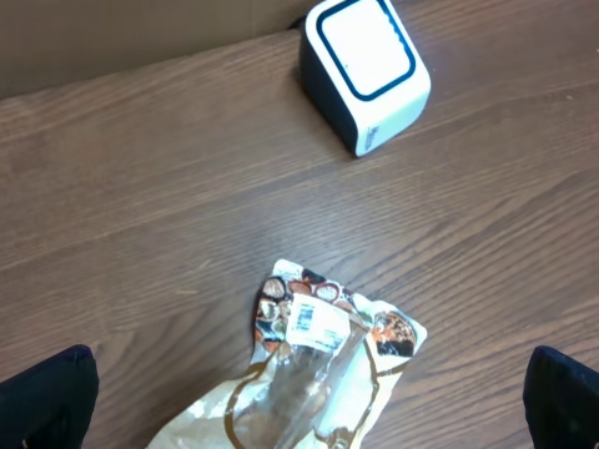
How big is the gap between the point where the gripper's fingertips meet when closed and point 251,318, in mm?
268

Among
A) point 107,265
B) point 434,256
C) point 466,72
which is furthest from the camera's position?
point 466,72

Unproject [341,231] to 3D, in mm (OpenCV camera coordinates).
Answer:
(40, 7, 385)

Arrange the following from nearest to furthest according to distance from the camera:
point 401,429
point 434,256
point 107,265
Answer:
point 401,429
point 107,265
point 434,256

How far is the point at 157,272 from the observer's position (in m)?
0.36

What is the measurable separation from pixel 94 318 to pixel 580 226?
0.47m

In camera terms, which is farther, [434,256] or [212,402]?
[434,256]

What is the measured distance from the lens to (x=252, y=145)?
403 millimetres

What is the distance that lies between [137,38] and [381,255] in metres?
0.31

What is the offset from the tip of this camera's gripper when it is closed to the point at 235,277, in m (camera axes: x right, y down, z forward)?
(-0.058, 0.014, 0.269)

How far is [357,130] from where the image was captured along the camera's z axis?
14.04 inches

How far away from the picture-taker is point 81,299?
1.144 feet

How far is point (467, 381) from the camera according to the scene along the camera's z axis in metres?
0.35

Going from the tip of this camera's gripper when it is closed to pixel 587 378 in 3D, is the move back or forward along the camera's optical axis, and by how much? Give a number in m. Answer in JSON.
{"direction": "back", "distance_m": 0.019}

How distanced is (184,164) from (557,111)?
408 mm

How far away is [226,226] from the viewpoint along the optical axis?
37.7 cm

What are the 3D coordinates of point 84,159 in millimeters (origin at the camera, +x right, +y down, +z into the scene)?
(-204, -62, 385)

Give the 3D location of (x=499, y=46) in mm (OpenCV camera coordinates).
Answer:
(232, -206, 463)

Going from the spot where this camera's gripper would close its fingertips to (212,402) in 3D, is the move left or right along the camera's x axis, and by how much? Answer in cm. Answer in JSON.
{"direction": "left", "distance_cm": 7.0}

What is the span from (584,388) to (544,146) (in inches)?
16.89

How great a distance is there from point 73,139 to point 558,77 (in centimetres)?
52.7

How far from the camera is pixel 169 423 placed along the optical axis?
1.052 ft

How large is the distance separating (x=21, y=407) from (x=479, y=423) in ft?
1.21

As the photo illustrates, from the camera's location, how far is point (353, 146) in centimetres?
38.5

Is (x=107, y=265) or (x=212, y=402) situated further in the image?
(x=107, y=265)

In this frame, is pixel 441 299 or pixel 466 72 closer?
pixel 441 299

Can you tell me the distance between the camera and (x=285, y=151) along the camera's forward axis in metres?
0.40
